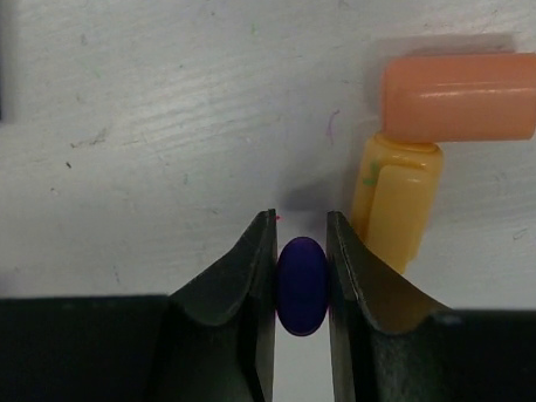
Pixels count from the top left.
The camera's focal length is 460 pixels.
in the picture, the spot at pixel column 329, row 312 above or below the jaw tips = Below
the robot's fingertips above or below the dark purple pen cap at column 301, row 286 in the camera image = Above
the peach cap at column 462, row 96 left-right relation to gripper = Right
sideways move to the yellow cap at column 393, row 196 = 27 mm to the right
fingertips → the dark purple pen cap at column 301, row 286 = 30 mm
